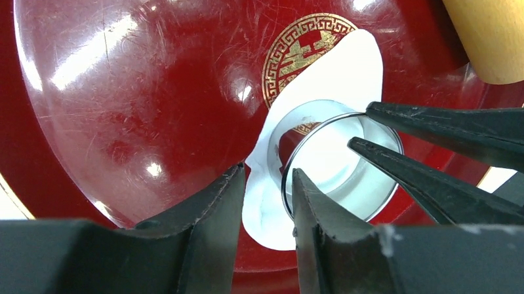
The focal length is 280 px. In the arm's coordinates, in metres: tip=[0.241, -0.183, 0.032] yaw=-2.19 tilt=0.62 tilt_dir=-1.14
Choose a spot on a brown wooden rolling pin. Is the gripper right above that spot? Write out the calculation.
Brown wooden rolling pin: at (497, 8)
Where the gripper would land: (254, 154)
Error right in the picture ≈ 0.123 m
Error up in the picture ≈ 0.082 m
Picture right, in the arm's axes = (cos(yaw), sin(yaw)) = (cos(-2.19), sin(-2.19)) = (-0.580, -0.814)
Picture up, in the arm's axes = (-sin(yaw), cos(yaw)) = (0.814, -0.580)
Move = error right × picture right + error up × picture up = 0.123 × (-0.580, -0.814) + 0.082 × (0.814, -0.580) = (-0.005, -0.148) m
Goal = tip + move = (0.241, -0.183) + (-0.005, -0.148) = (0.236, -0.331) m
Length of the move = √((-0.005)² + (-0.148)²) = 0.148 m
Lined up (within 0.02 m)? 0.148 ≥ 0.02, so no
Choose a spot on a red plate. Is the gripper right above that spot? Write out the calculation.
Red plate: at (159, 65)
Where the gripper would land: (254, 154)
Error right in the picture ≈ -0.047 m
Error up in the picture ≈ 0.055 m
Picture right, in the arm's axes = (cos(yaw), sin(yaw)) = (cos(-2.19), sin(-2.19)) = (-0.580, -0.814)
Picture up, in the arm's axes = (-sin(yaw), cos(yaw)) = (0.814, -0.580)
Move = error right × picture right + error up × picture up = -0.047 × (-0.580, -0.814) + 0.055 × (0.814, -0.580) = (0.072, 0.006) m
Goal = tip + move = (0.241, -0.183) + (0.072, 0.006) = (0.313, -0.177) m
Length of the move = √(0.072² + 0.006²) = 0.072 m
Lined up (within 0.02 m)? 0.072 ≥ 0.02, so no
